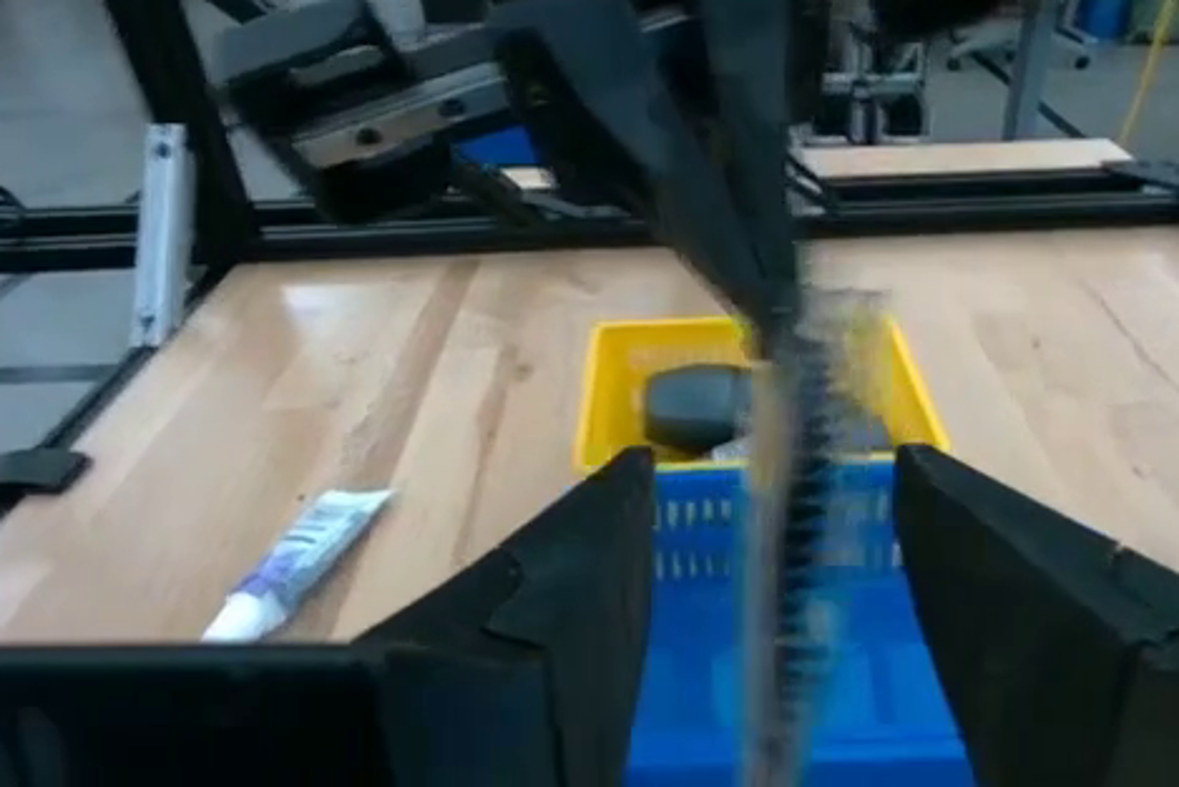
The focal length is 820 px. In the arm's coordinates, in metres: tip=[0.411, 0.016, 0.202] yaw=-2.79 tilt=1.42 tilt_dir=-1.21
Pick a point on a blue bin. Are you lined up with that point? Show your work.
Blue bin: at (883, 735)
Where the gripper would land if lowered straight down: (772, 541)
Offset right in the image ≈ 0.037 m
Offset up in the image ≈ 0.054 m (as if seen from straight overhead; perspective puts the point's pixel below the landing spot)
Image right, in the arm's axes = (cos(yaw), sin(yaw)) = (cos(-2.79), sin(-2.79)) = (-0.939, -0.344)
Image up, in the arm's axes = (-sin(yaw), cos(yaw)) = (0.344, -0.939)
Move = offset right × image right + offset up × image up = 0.037 × (-0.939, -0.344) + 0.054 × (0.344, -0.939) = (-0.016, -0.063) m
Goal = tip + move = (0.411, 0.016) + (-0.016, -0.063) = (0.395, -0.047) m
Distance to move = √((-0.016)² + (-0.063)²) = 0.065 m
Lined up (within 0.02 m)? 0.065 ≥ 0.02, so no
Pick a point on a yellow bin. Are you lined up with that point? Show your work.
Yellow bin: at (644, 348)
Where the gripper would land if lowered straight down: (772, 541)
Offset right in the image ≈ -0.041 m
Offset up in the image ≈ 0.266 m
Image right, in the arm's axes = (cos(yaw), sin(yaw)) = (cos(-2.79), sin(-2.79)) = (-0.939, -0.344)
Image up, in the arm's axes = (-sin(yaw), cos(yaw)) = (0.344, -0.939)
Move = offset right × image right + offset up × image up = -0.041 × (-0.939, -0.344) + 0.266 × (0.344, -0.939) = (0.130, -0.236) m
Goal = tip + move = (0.411, 0.016) + (0.130, -0.236) = (0.541, -0.220) m
Distance to move = √(0.130² + (-0.236)²) = 0.269 m
Lined up (within 0.02 m)? 0.269 ≥ 0.02, so no
